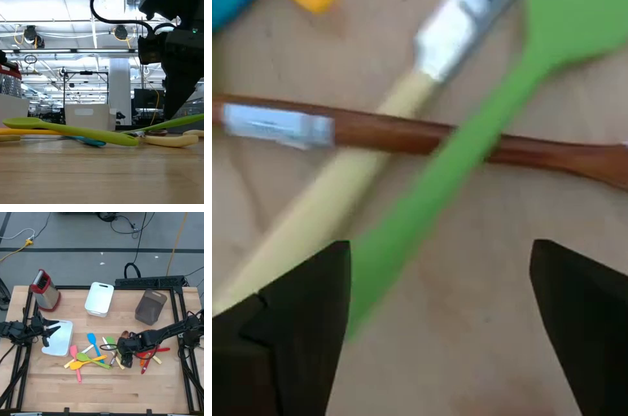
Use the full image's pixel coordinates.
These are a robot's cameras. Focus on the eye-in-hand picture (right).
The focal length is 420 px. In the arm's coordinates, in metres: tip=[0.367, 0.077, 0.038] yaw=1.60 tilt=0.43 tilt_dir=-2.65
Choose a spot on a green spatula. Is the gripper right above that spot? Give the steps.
Green spatula: pixel (501, 92)
Where the gripper would land: (450, 241)
Offset right in the image: about 0.016 m
Offset up in the image: about 0.049 m
Image right, in the arm's axes = (cos(yaw), sin(yaw)) = (cos(1.60), sin(1.60)) = (-0.029, 1.000)
Image up, in the arm's axes = (-sin(yaw), cos(yaw)) = (-1.000, -0.029)
Move = offset right * image right + offset up * image up = 0.016 * (-0.029, 1.000) + 0.049 * (-1.000, -0.029) = (-0.049, 0.015) m
Target = tip + move = (0.367, 0.077) + (-0.049, 0.015) = (0.318, 0.092) m
Distance to move = sqrt((-0.049)^2 + 0.015^2) = 0.051 m
Lined up (within 0.02 m)? 0.051 >= 0.02, so no
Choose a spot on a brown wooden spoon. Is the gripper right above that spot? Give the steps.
Brown wooden spoon: pixel (527, 154)
Where the gripper would land: (450, 241)
Offset right in the image: about 0.025 m
Offset up in the image: about 0.028 m
Image right, in the arm's axes = (cos(yaw), sin(yaw)) = (cos(1.60), sin(1.60)) = (-0.029, 1.000)
Image up, in the arm's axes = (-sin(yaw), cos(yaw)) = (-1.000, -0.029)
Move = offset right * image right + offset up * image up = 0.025 * (-0.029, 1.000) + 0.028 * (-1.000, -0.029) = (-0.029, 0.024) m
Target = tip + move = (0.367, 0.077) + (-0.029, 0.024) = (0.338, 0.101) m
Distance to move = sqrt((-0.029)^2 + 0.024^2) = 0.038 m
Lined up (within 0.02 m)? 0.038 >= 0.02, so no
